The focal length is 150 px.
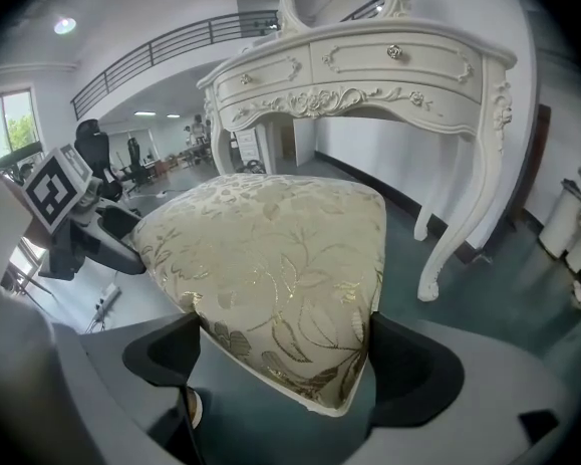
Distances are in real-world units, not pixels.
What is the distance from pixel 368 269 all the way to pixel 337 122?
1973 millimetres

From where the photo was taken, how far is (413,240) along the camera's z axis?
715 millimetres

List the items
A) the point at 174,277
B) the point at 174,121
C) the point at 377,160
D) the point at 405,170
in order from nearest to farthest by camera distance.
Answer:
the point at 174,277 → the point at 405,170 → the point at 377,160 → the point at 174,121

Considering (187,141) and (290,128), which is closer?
(290,128)

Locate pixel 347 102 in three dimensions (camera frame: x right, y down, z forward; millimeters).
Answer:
(140, -317, 299)

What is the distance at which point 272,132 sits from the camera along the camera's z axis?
0.83m

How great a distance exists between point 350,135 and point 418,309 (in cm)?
158.3

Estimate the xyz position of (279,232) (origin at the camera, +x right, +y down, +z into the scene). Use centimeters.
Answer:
(-0.8, 0.0, 10.5)

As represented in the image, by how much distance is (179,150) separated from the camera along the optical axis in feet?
11.76

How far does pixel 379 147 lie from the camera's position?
1.05 m

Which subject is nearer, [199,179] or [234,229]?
[234,229]

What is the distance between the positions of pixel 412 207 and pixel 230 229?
1.17m

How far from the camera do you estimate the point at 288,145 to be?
2391mm

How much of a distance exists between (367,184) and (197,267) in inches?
59.80

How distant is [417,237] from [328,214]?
893 mm

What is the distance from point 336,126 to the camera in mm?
1542

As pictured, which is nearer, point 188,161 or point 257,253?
point 257,253

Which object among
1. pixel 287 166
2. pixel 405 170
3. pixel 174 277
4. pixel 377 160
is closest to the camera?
pixel 174 277

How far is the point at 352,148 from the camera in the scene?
4.586 ft

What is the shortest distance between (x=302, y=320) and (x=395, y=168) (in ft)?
4.22

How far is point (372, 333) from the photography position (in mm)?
61

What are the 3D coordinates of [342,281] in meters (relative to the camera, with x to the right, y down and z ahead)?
(0.027, 0.026, 0.075)

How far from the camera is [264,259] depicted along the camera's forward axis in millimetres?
91
